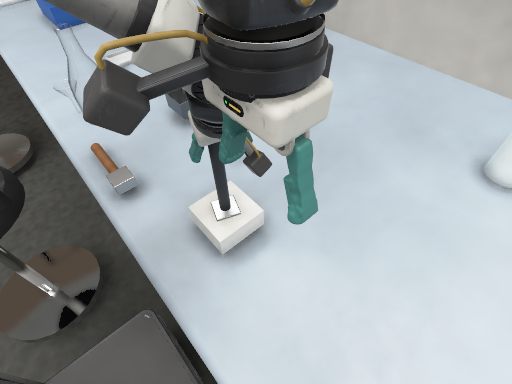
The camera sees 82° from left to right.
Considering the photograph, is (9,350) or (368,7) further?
(368,7)

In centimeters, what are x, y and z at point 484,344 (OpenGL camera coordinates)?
(37.1, -24.8, -48.1)

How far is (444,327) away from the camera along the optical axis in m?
0.499

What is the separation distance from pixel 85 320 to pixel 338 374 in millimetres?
1299

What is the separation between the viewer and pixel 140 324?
1.092m

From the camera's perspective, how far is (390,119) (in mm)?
863

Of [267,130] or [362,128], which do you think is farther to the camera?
[362,128]

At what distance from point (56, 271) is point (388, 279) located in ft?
4.826

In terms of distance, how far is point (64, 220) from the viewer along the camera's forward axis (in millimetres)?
1705

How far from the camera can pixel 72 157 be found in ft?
2.619

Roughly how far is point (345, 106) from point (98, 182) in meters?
0.728

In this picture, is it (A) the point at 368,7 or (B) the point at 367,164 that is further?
(A) the point at 368,7

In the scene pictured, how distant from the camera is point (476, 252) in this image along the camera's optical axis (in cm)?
58.6

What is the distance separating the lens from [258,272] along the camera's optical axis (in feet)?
1.871

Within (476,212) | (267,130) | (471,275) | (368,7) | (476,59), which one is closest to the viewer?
(267,130)

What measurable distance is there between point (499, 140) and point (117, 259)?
1.635 metres

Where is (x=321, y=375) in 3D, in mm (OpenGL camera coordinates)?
(102, -285, -459)

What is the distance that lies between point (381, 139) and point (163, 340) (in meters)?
0.983

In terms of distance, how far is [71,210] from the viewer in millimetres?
1750

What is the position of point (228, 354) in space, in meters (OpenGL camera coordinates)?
(-0.045, -0.264, -0.481)

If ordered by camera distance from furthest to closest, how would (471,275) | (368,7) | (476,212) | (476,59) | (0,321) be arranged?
(368,7), (476,59), (0,321), (476,212), (471,275)

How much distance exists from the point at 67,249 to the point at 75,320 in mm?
376

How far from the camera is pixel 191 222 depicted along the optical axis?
64.8cm
